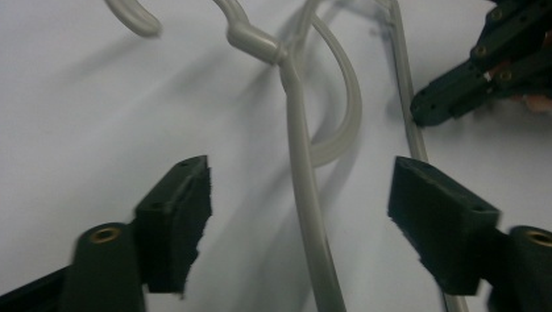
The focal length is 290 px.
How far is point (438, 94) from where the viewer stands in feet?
0.539

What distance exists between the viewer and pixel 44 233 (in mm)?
108

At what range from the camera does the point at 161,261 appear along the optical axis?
2.52 inches

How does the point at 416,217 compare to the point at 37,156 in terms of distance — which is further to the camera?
the point at 37,156

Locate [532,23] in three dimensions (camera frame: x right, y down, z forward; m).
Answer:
(0.133, -0.069, 0.148)

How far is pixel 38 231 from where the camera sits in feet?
0.356

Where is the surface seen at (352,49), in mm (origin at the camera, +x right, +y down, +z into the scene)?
(60, -83, 223)

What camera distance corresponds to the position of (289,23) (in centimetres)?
22.5

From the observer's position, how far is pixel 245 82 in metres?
0.178

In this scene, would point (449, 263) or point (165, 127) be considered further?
point (165, 127)

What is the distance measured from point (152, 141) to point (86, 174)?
0.032 meters

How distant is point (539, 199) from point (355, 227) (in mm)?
129

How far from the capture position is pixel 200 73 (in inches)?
6.85

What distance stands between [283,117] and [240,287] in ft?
0.310

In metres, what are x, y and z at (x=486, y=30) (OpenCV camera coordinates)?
(0.122, -0.072, 0.164)

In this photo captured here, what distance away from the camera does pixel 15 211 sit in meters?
0.111

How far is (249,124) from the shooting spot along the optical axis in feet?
0.523

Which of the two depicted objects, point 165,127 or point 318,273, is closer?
point 318,273

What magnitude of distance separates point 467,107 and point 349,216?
96 millimetres

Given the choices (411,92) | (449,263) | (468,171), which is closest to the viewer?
(449,263)

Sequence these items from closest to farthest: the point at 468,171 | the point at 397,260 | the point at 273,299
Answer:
the point at 273,299, the point at 397,260, the point at 468,171

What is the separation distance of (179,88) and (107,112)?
0.040 meters

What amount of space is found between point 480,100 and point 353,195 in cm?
9.1
